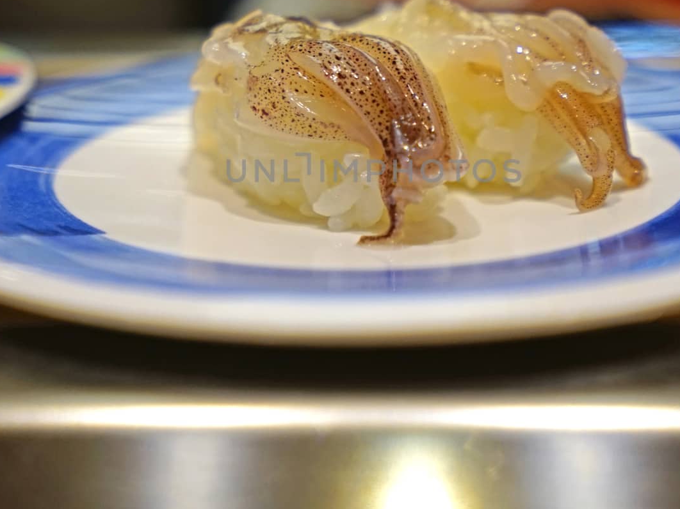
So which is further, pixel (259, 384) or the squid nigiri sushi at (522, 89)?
The squid nigiri sushi at (522, 89) is the farther one.
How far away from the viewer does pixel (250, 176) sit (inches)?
Roughly 8.0 in from the viewpoint.
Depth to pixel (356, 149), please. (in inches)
Somewhere near 7.6 in.
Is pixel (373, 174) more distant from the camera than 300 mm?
nope
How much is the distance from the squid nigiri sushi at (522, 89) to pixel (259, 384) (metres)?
Straight line: 0.069 m.
